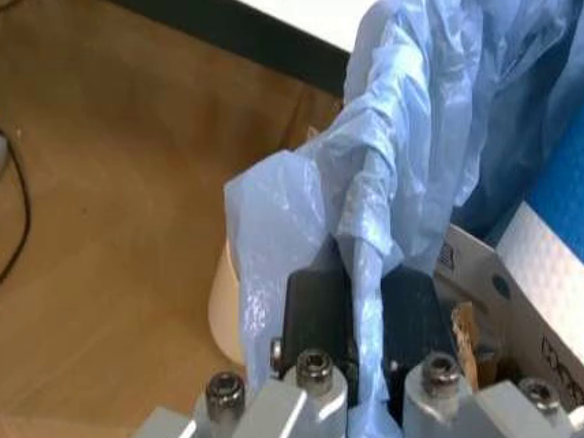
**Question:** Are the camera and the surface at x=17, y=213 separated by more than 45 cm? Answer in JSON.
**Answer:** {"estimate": true}

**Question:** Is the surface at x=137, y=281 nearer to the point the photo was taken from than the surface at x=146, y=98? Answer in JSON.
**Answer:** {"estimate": true}

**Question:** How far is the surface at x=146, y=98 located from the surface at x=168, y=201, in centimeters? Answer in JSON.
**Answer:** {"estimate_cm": 22.9}

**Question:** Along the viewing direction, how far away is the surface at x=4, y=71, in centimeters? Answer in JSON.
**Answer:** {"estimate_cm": 102.1}

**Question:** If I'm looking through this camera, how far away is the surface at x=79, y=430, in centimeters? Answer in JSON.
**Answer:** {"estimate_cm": 79.2}

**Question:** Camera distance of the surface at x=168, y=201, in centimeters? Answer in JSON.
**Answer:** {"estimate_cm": 105.2}

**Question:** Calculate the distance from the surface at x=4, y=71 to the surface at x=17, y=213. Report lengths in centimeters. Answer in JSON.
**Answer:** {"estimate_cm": 27.3}

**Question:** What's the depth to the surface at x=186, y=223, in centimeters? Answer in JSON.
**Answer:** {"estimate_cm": 104.7}

